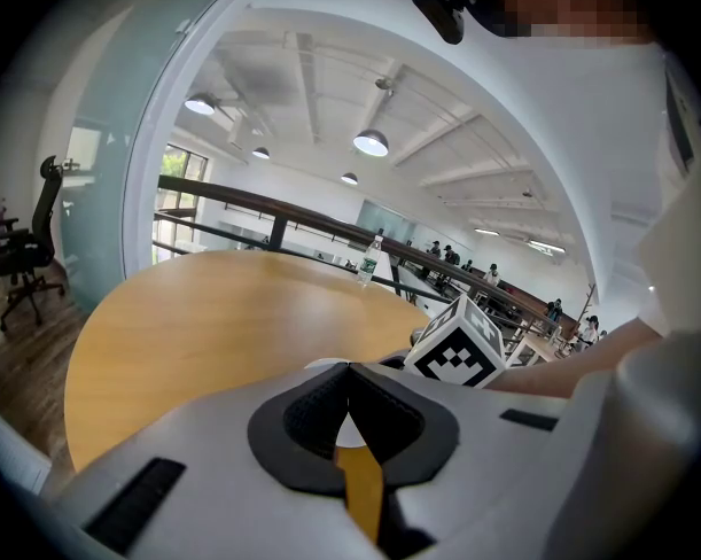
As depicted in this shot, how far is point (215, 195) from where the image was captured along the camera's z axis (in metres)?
0.680

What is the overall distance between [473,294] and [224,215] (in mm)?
7291

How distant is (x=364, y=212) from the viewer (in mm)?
6302

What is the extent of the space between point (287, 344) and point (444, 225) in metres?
7.962

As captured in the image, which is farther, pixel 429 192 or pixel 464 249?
pixel 464 249

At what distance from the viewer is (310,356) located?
0.298 meters

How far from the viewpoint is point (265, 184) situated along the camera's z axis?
536.3 centimetres

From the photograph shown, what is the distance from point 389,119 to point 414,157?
1716mm

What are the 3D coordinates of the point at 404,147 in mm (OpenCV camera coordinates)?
(1617, -3918, 4259)

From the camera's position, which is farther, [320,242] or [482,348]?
[320,242]

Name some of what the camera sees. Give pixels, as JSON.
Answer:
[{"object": "clear plastic water bottle", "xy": [373, 261]}]

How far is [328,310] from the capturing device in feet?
1.555

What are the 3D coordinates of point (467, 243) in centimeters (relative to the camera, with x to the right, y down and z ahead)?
(540.6, -165.2, 706.5)

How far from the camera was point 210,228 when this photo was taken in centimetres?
73.6

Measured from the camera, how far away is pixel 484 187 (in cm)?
413.6

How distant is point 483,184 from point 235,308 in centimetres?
628.9

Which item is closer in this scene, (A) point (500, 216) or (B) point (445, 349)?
(B) point (445, 349)

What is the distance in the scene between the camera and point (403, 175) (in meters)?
5.832
